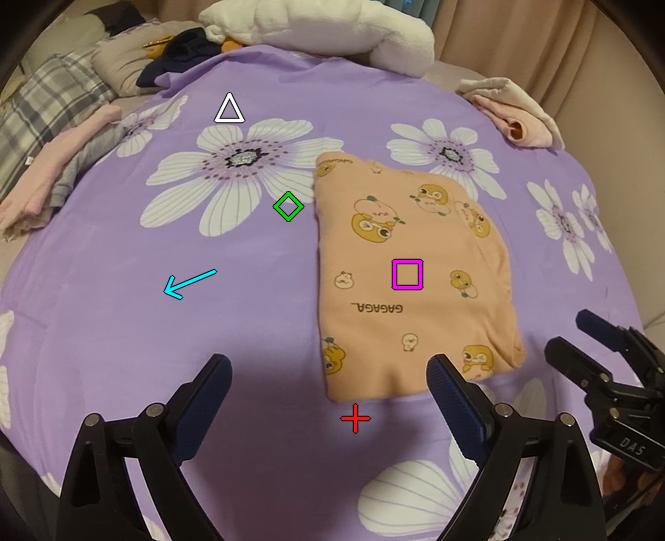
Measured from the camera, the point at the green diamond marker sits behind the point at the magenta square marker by 5.5 cm.
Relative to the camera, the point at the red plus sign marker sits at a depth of 15.0 cm.
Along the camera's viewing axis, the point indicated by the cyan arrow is 17.4 cm out.
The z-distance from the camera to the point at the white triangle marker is 33.1 cm.
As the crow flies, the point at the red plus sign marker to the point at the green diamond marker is 19.5 cm.
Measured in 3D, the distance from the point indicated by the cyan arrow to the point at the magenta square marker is 18.9 cm.
